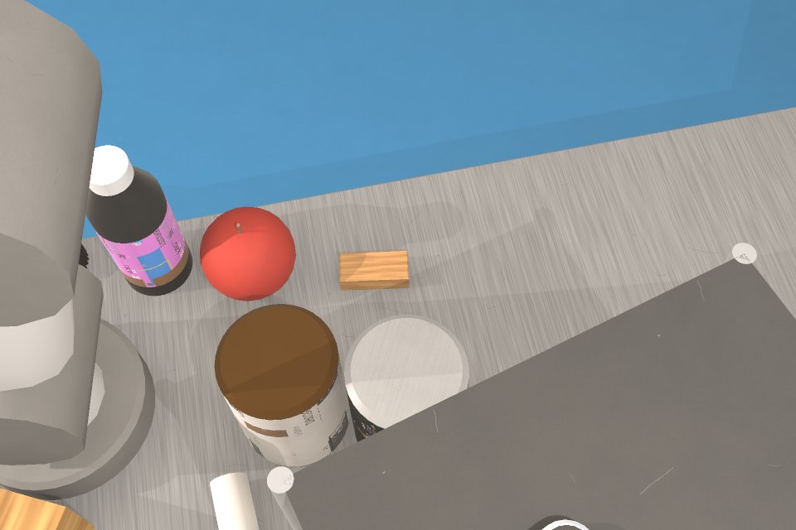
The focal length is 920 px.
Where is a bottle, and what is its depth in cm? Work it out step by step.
Position in the image: (136, 224)
Edge pixels: (99, 236), (168, 202)
Span in pixels = sqrt((168 - 99)**2 + (236 - 202)**2) = 77 px
Physical span ~ 5.0 cm
Distance = focal length * physical span / span in pixels = 920 * 5.0 / 77 = 59.7 cm
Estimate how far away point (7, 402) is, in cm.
50.1
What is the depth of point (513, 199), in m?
0.72
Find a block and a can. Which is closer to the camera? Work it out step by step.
Block: pixel (374, 270), depth ~ 67.4 cm
Can: pixel (401, 371), depth ~ 53.8 cm
Depths: 53.8 < 67.4
Closer: can
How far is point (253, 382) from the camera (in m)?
0.54
